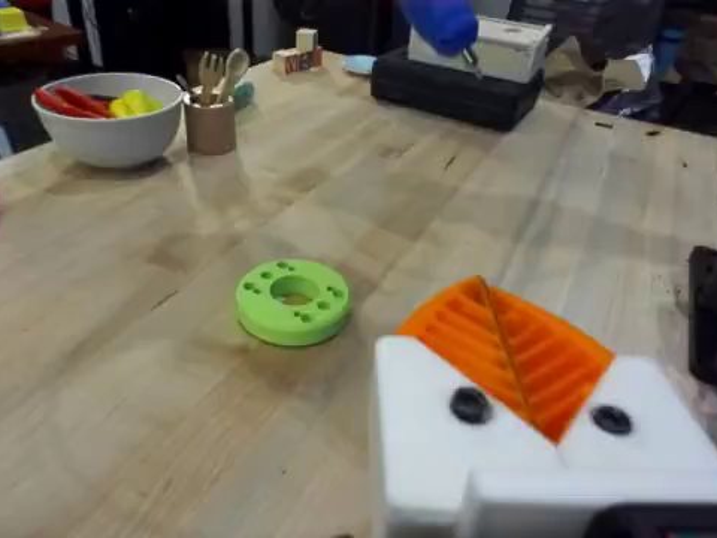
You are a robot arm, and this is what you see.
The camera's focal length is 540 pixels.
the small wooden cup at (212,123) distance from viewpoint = 628 mm.
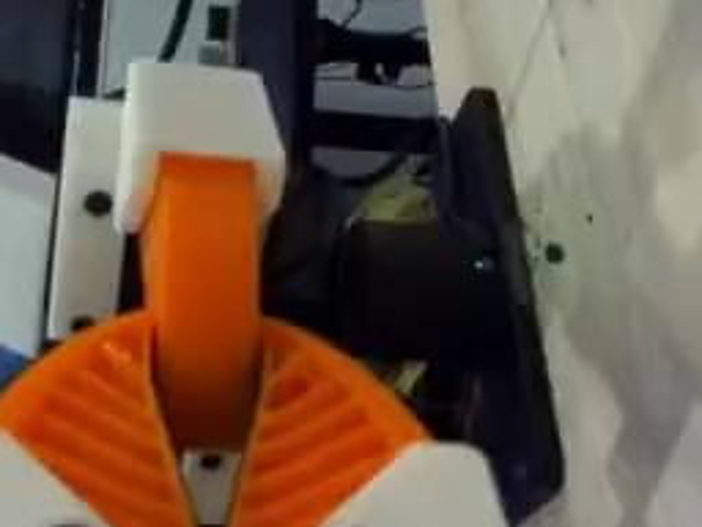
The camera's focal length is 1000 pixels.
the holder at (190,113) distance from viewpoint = 208 mm.
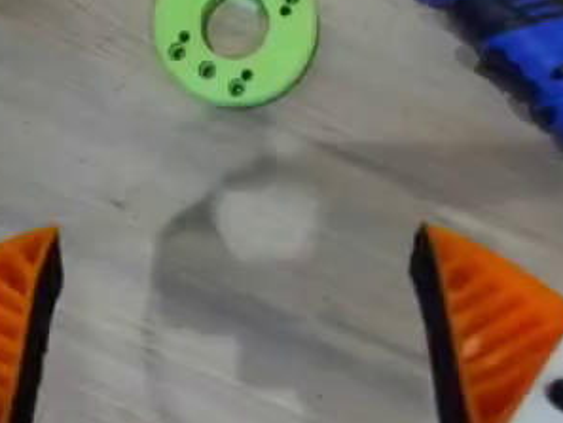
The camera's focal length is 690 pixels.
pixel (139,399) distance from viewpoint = 407 mm.
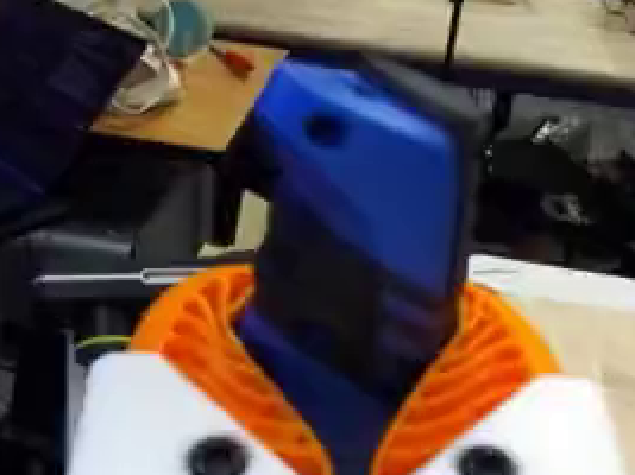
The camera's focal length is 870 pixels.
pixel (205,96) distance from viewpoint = 1489 mm.
